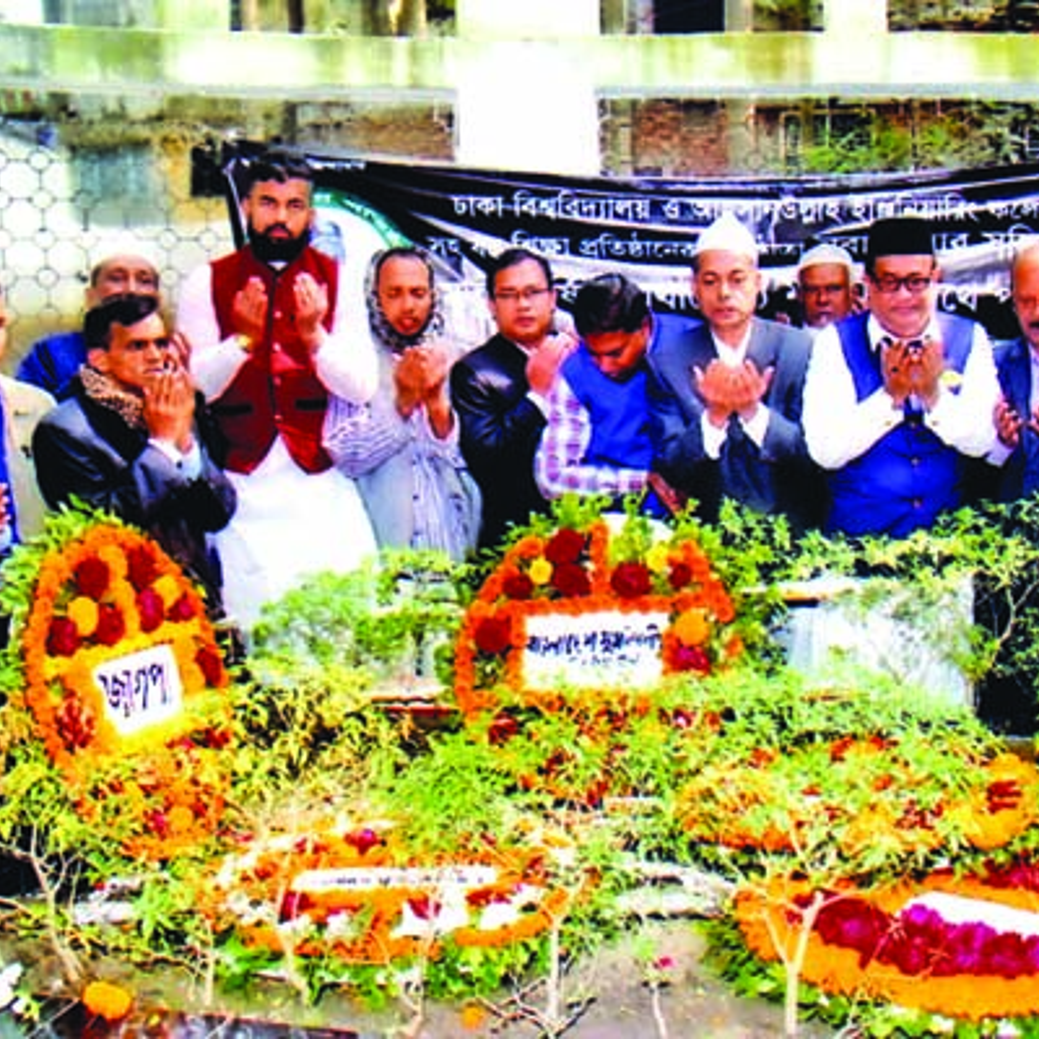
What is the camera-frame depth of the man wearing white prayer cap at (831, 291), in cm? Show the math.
Edge pixels: (820, 243), (820, 329)
Physical span across the view ≈ 34.6 cm
Apparent span = 329 - 243 = 86 px
Focal length ≈ 1670 px
Depth = focal length × physical span / apparent span = 1670 × 34.6 / 86 = 671.9 cm
